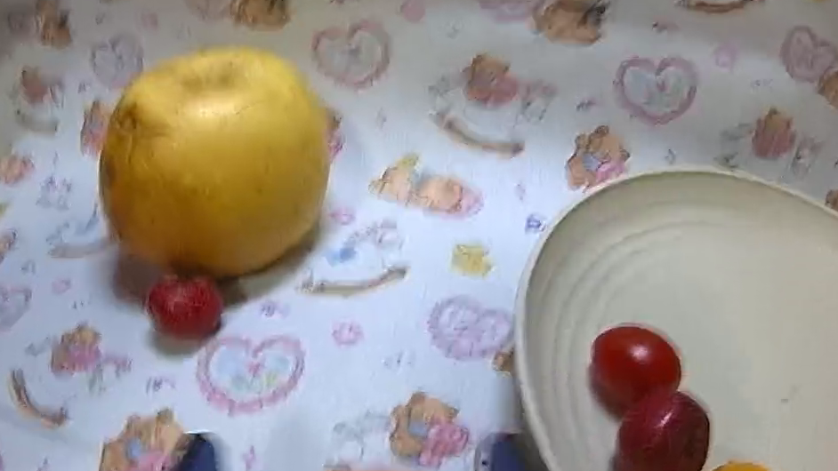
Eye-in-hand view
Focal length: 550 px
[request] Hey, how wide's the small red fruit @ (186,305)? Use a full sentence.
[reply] A gripper closing on the small red fruit @ (186,305) needs an opening of about 27mm.
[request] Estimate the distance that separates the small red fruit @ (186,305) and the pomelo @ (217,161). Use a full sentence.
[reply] A string stretched from the small red fruit @ (186,305) to the pomelo @ (217,161) would measure 49mm.
